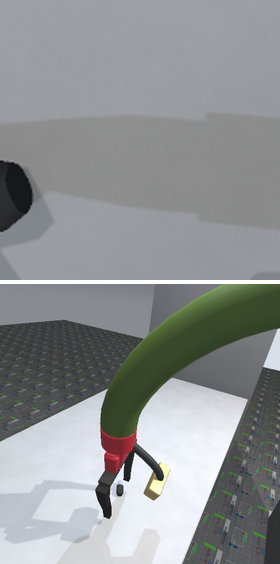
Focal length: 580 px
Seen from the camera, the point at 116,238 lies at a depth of 5.6 in.
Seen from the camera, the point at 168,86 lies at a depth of 4.7 in.
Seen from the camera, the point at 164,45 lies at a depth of 4.5 in.
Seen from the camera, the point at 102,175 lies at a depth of 5.2 in.
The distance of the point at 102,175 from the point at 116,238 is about 0.7 in.
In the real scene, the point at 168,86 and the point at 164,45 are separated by 0.4 in, point to point.
